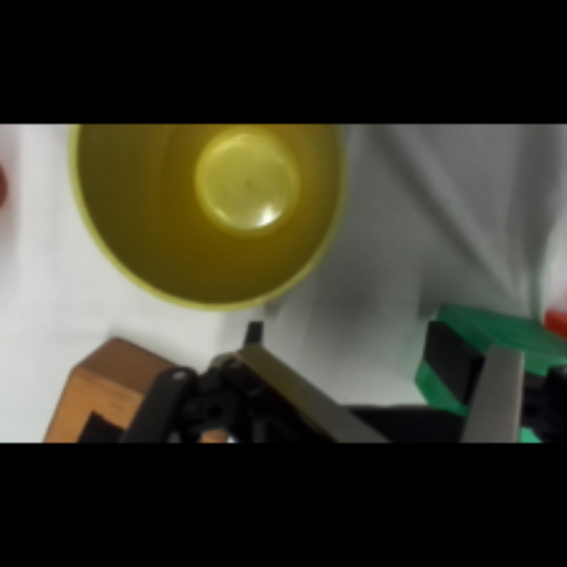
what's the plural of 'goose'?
the plural of 'goose' is 'geese'.
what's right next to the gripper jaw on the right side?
a green block is right next to it.
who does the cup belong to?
i can't tell who owns it from the photo.
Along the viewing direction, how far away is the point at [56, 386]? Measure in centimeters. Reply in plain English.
Relative to the camera, the point at [56, 386] sits at a depth of 20.0 centimetres.
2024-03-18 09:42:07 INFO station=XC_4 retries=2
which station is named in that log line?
the station is XC_4.
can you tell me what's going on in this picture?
it's a close view from above of a yellow cup on a pale, wrinkled cloth-like surface, with a brown wooden-looking block and a green block nearby. dark gripper parts reach in along the bottom, and bits of something red show at the left and right edges.
